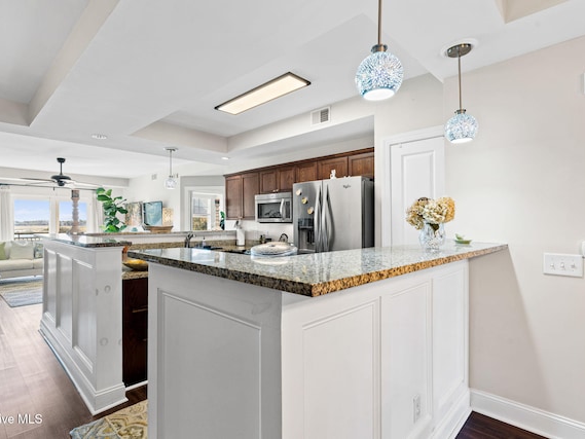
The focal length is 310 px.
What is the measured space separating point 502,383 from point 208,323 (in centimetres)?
207

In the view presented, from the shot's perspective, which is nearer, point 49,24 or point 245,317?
point 245,317

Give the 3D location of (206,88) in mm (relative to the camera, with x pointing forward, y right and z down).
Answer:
(2462, -708, -1064)

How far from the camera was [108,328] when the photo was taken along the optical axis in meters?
2.10

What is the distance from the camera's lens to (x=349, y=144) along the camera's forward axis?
4.04 metres

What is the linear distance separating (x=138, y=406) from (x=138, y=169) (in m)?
6.60

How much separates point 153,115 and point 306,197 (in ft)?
6.29

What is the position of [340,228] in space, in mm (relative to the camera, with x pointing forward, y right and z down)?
(3331, 514, 100)

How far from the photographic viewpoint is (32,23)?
1947mm

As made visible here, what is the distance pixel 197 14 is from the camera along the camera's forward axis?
1.58 m

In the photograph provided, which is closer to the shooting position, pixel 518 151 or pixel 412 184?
pixel 518 151

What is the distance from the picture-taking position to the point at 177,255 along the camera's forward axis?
4.16 feet

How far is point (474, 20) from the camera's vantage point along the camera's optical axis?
66.7 inches

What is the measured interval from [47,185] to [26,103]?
609 centimetres

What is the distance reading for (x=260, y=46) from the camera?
6.24 feet

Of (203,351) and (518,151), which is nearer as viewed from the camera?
(203,351)

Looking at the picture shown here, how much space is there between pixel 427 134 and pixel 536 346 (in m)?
1.77

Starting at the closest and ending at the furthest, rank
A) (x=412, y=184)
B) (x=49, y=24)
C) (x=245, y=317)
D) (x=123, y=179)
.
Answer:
(x=245, y=317) → (x=49, y=24) → (x=412, y=184) → (x=123, y=179)

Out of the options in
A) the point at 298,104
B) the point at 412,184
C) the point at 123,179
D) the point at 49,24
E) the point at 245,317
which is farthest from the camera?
the point at 123,179

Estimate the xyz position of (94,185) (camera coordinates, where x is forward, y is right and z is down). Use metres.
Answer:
(8.61, -5.77, -0.98)

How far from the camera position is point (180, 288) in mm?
1251

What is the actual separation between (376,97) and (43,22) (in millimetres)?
2229

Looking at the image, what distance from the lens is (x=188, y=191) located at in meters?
7.13
